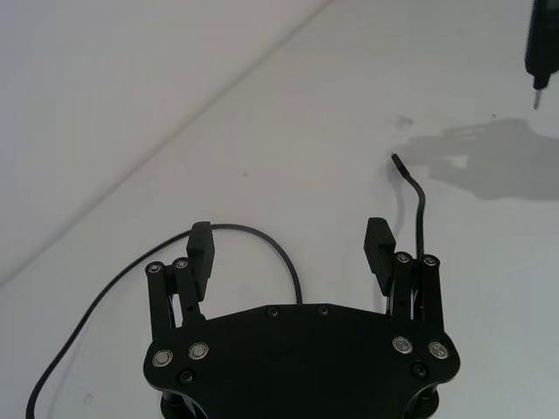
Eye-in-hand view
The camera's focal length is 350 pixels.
Going by depth from the camera, is the spot at x=519, y=365 the nearer one relative to the spot at x=403, y=301?
no

Range to the spot at x=253, y=139? [centimetres] Leave out the unit.
47.9

What is the Euclidean distance between the spot at x=523, y=168 and the spot at x=277, y=340? [centimetres] Leave out the unit.
36.2

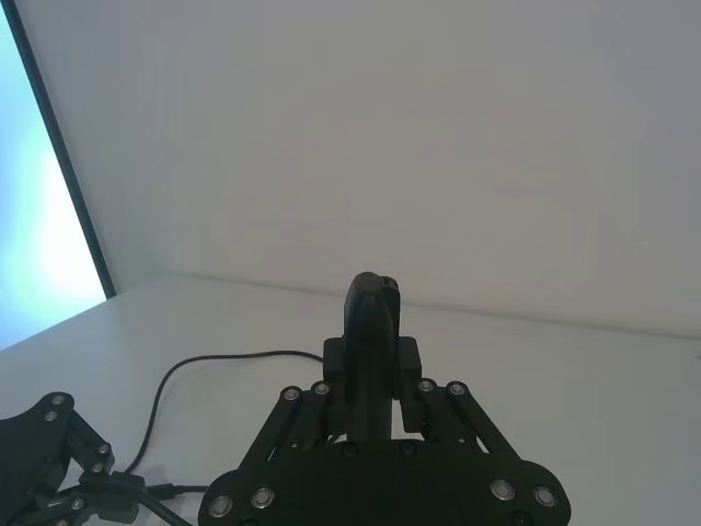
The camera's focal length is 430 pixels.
Going by depth from the camera, is the spot at x=275, y=217 the nearer one relative to the spot at x=371, y=19?
no

Range to the spot at x=402, y=504? [centimetres] Leave out the unit.
9.6

What is the Euclidean distance between the spot at x=371, y=19 and the spot at x=600, y=343? [centimetres] Leave out the unit.
44.6

